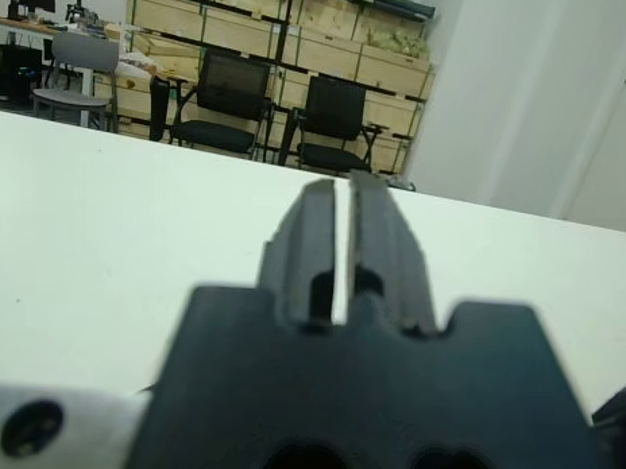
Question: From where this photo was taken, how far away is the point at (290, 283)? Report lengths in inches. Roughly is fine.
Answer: That's 3 inches.

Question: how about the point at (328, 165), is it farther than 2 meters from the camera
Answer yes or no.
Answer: yes

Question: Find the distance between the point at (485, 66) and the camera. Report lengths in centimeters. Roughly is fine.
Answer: The camera is 245 centimeters from the point at (485, 66).

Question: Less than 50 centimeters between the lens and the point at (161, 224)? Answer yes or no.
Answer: yes

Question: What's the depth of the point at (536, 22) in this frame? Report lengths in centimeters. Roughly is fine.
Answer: Its depth is about 229 centimeters.

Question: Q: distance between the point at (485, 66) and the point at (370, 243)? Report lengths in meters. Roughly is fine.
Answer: Straight line: 2.82 meters.

